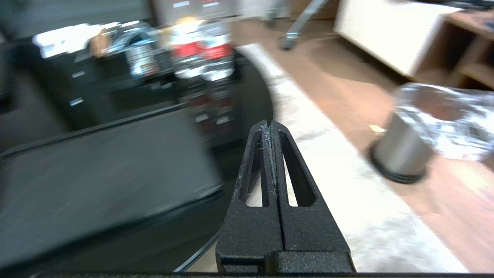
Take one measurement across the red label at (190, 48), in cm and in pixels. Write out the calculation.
True size ≈ 6.6 cm
Opposite edges: (173, 52), (200, 47)
Size in pixels = sqrt((200 - 173)^2 + (52 - 47)^2) = 27 px
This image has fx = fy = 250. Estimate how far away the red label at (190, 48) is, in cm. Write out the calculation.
Distance from the camera = focal length * true size / size in pixels = 250 * 6.6 / 27 = 61.1 cm
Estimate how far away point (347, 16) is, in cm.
150.6
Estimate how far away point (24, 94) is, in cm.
62.7
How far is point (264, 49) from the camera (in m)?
1.693
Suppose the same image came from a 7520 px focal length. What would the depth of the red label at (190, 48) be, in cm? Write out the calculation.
Distance from the camera = focal length * true size / size in pixels = 7520 * 6.6 / 27 = 1838.2 cm
